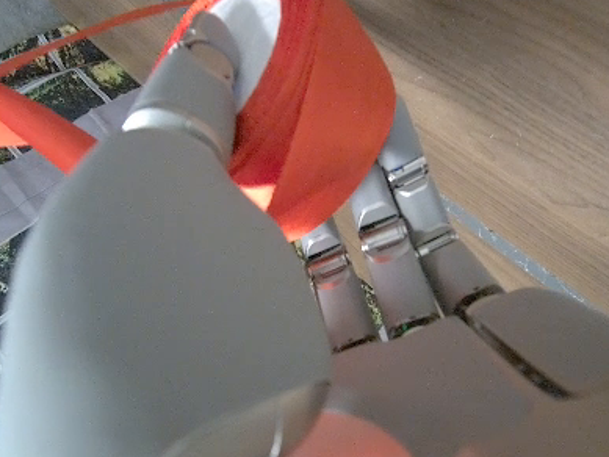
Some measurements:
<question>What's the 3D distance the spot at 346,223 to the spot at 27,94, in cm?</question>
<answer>71.9</answer>
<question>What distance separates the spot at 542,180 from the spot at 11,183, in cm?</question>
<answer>82.7</answer>
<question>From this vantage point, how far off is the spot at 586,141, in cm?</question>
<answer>26.9</answer>
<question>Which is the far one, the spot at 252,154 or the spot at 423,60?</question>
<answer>spot at 423,60</answer>
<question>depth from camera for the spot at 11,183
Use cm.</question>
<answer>65.5</answer>
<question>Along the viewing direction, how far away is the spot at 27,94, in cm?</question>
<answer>75.5</answer>
